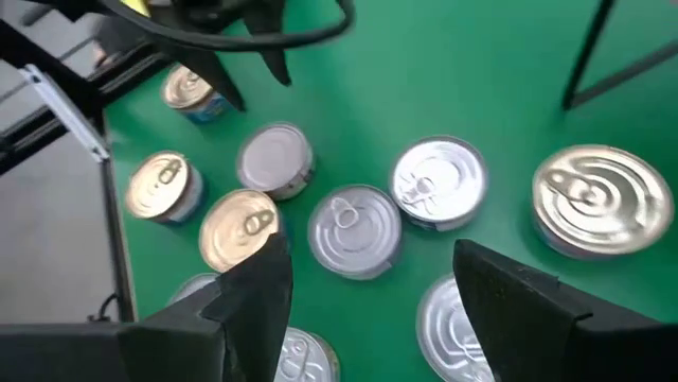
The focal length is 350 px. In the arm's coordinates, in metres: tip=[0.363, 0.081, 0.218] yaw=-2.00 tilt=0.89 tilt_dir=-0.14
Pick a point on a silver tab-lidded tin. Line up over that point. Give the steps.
Silver tab-lidded tin: at (354, 229)
Where the gripper would land: (436, 323)
Offset right in the image ≈ -0.064 m
Offset up in the image ≈ 0.083 m
Image right, in the arm's axes = (cos(yaw), sin(yaw)) = (cos(-2.00), sin(-2.00)) = (-0.416, -0.909)
Image up, in the arm's axes = (-sin(yaw), cos(yaw)) = (0.909, -0.416)
Move = offset right × image right + offset up × image up = -0.064 × (-0.416, -0.909) + 0.083 × (0.909, -0.416) = (0.102, 0.024) m
Target = tip + move = (0.363, 0.081) + (0.102, 0.024) = (0.465, 0.105) m
Length of the move = √(0.102² + 0.024²) = 0.105 m
Lined up to begin with (within 0.02 m)? 0.105 ≥ 0.02, so no
